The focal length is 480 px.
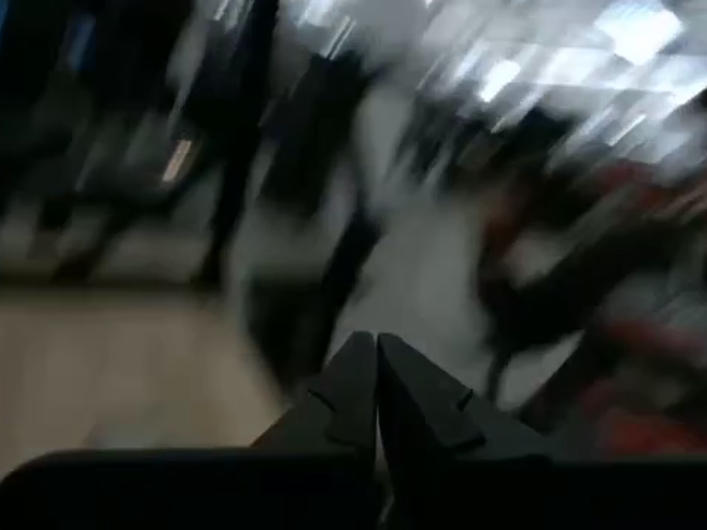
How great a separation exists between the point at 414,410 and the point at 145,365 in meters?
0.505

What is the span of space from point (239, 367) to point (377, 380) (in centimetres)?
50.3

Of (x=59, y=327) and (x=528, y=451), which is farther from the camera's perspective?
(x=59, y=327)

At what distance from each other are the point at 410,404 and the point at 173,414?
43.6cm

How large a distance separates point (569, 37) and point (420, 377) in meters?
2.512

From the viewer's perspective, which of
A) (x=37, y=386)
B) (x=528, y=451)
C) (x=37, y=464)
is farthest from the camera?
(x=37, y=386)

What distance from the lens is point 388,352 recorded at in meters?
0.094

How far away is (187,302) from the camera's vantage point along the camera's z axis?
66.9 cm

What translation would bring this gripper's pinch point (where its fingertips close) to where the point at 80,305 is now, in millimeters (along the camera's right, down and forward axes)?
(-350, 31, 474)

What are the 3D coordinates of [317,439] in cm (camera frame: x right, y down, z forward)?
(-0.5, 2.2, 6.0)

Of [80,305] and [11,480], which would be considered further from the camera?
[80,305]

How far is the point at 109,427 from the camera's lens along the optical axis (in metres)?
0.414

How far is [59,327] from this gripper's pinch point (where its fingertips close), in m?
0.545

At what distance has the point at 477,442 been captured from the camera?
0.199 ft

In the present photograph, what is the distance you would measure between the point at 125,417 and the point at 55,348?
13.6 centimetres

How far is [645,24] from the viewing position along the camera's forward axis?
2.168 meters

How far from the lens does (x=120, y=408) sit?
1.440 feet

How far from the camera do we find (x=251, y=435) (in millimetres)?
457

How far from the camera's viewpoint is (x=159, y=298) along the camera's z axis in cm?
65.7

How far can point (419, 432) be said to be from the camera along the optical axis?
0.238 ft

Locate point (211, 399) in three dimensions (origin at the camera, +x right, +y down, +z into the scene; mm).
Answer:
(-148, 140, 489)

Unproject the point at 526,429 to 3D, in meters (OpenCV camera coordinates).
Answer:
(0.024, 0.023, 0.066)

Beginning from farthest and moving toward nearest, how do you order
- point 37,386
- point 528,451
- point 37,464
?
point 37,386 > point 528,451 > point 37,464

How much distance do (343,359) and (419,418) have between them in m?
0.021

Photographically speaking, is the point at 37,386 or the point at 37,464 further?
the point at 37,386

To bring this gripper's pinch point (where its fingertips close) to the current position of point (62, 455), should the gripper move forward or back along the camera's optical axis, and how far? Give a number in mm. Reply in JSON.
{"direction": "back", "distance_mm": 75}
